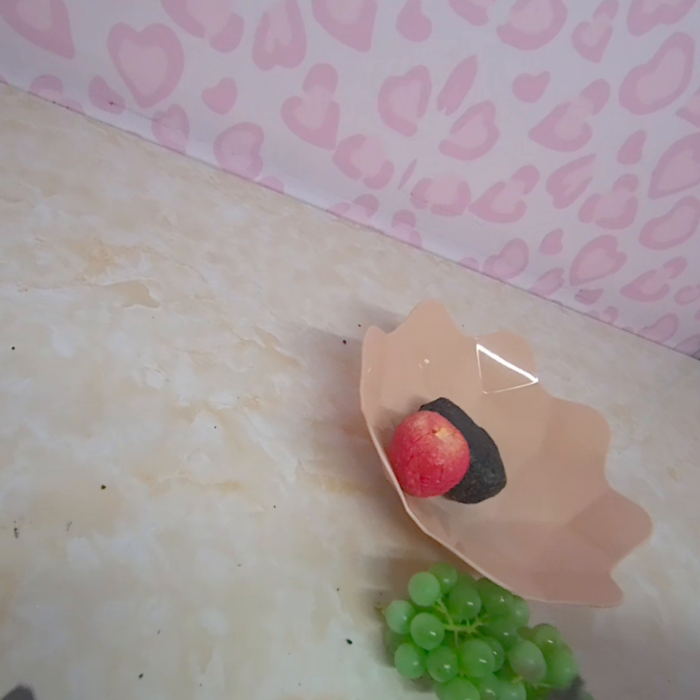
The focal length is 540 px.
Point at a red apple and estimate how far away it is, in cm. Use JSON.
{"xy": [429, 449], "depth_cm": 35.5}
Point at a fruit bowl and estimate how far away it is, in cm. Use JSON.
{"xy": [546, 539], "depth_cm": 41.9}
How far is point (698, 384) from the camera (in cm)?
76.9
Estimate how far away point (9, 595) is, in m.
0.270
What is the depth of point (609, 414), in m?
0.617
